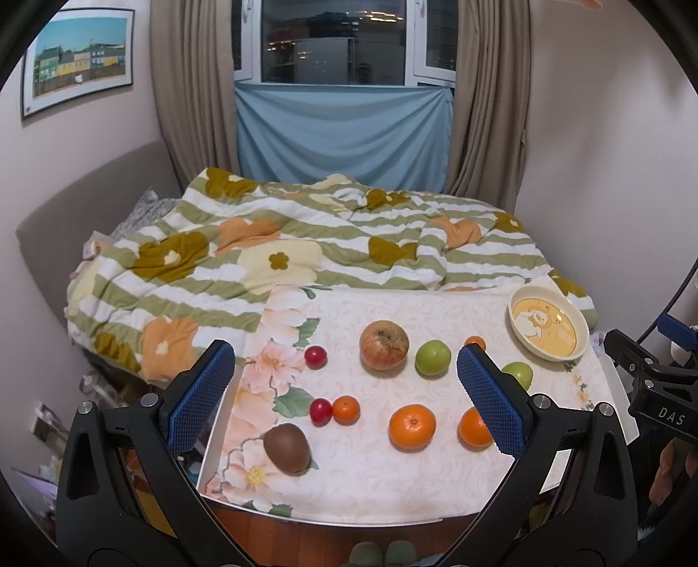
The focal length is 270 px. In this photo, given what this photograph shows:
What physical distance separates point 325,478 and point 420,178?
168.6 centimetres

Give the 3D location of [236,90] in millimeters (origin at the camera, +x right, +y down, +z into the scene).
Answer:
(-666, -1063, 1257)

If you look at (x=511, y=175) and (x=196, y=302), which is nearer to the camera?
(x=196, y=302)

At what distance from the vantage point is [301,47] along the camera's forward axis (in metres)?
1.16

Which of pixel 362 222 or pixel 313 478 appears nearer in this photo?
pixel 313 478

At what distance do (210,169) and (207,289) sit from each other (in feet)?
2.06

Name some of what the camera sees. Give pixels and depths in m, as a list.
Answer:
- floral tablecloth (370,476): 0.249 m
- green-striped flowered quilt (305,253): 0.876 m
- large red-yellow apple (383,345): 0.345 m
- brown kiwi (286,448): 0.243 m

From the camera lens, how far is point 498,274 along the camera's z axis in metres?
0.82

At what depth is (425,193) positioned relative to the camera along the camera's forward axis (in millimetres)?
1402

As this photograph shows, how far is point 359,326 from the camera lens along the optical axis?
0.45 metres

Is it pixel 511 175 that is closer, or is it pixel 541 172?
pixel 541 172

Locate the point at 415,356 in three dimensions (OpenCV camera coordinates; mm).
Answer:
(106, 140, 396)

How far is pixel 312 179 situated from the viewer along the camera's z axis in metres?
1.63

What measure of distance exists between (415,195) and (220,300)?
1.07 m

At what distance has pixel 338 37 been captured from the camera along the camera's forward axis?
1.12m

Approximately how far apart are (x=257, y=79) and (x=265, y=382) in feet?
5.31

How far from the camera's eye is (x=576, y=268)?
33.78 inches

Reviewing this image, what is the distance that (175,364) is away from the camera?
0.57 metres
